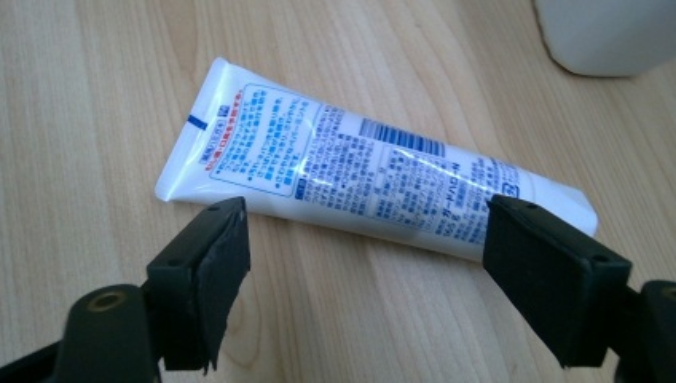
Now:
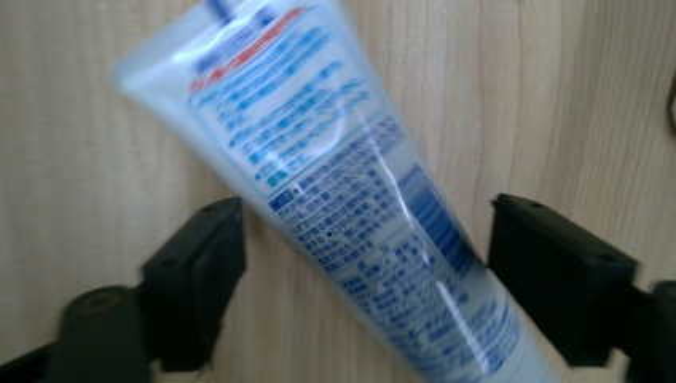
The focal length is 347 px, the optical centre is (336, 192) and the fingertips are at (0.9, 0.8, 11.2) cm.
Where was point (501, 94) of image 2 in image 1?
[434, 76]
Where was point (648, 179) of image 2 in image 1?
[570, 106]
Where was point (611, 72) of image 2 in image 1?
[499, 48]
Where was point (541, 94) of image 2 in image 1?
[461, 71]
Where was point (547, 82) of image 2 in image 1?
[461, 62]
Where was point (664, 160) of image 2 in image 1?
[572, 91]
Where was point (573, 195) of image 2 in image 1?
[522, 129]
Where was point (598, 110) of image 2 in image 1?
[505, 71]
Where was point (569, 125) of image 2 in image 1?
[491, 84]
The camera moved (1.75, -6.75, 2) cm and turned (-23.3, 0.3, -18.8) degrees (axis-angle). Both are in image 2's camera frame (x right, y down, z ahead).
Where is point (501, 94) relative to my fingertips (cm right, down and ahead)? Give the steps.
In image 1: (434, 76)
Lens distortion: small
Without the rotation = (434, 76) rotated by (23.3, -0.3, 18.8) degrees = (522, -61)
Shift in y = -61 - 94 = -155 px
Pixels from centre = -61 - 192 = -253 px
Depth = (focal length × move down - pixels from centre × move ahead) / shift = (347 × (-6.75) - (-253) × 2) / (-155) = (-2342.25 - (-506)) / (-155) = -1836.25 / (-155) = 11.8 cm
Right of the camera = (x - centre x) × depth / focal length = (501 - 336) × 11.8 / 347 = 5.6 cm
Down from the camera = (y - centre y) × depth / focal length = (94 - 192) × 11.8 / 347 = -3.3 cm
Offset = (right, down, depth) - fingertips = (5.6, -3.3, 11.8) - (0.9, 0.8, 11.2) = (4.7, -4.1, 0.6) cm
Between the fingers? no
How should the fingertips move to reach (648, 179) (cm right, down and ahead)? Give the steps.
In image 1: (570, 106)
Lens distortion: small
Without the rotation = (570, 106) rotated by (23.3, -0.3, 18.8) degrees = (646, 35)
Shift in y = 35 - 179 = -144 px
Pixels from centre = 35 - 192 = -157 px
Depth = (focal length × move down - pixels from centre × move ahead) / shift = (347 × (-6.75) - (-157) × 2) / (-144) = (-2342.25 - (-314)) / (-144) = -2028.25 / (-144) = 14.1 cm
Right of the camera = (x - centre x) × depth / focal length = (648 - 336) × 14.1 / 347 = 12.7 cm
Down from the camera = (y - centre y) × depth / focal length = (179 - 192) × 14.1 / 347 = -0.5 cm
Offset = (right, down, depth) - fingertips = (12.7, -0.5, 14.1) - (0.9, 0.8, 11.2) = (11.8, -1.3, 2.9) cm
Between the fingers? no
